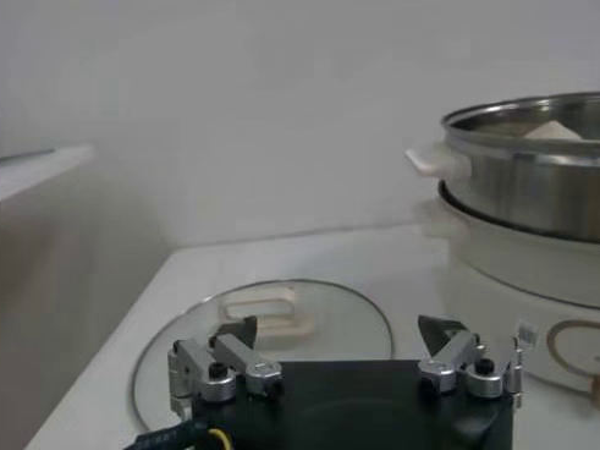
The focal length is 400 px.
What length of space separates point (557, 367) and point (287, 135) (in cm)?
50.0

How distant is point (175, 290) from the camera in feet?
1.983

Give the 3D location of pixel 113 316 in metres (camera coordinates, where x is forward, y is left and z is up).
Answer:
(0.803, 0.368, -0.179)

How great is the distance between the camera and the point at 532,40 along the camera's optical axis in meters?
0.610

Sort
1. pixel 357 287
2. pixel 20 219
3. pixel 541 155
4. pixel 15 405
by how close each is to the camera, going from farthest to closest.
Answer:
pixel 15 405, pixel 20 219, pixel 357 287, pixel 541 155

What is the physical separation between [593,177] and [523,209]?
0.175 feet

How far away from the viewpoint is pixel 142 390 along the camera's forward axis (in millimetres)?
413

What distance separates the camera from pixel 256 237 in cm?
74.2

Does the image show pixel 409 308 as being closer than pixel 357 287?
Yes

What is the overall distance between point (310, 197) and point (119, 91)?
0.355m

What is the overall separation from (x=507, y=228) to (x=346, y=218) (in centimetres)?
41.8

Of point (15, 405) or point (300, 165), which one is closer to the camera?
point (300, 165)

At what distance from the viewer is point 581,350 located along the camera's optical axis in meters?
0.308

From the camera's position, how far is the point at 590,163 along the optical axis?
0.848ft

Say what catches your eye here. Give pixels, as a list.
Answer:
- lid (291, 354)

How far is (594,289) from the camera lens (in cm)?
29.1

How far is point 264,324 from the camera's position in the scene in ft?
1.420

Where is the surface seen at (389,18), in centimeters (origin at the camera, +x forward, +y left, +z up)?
(60.4, -13.6, 31.3)
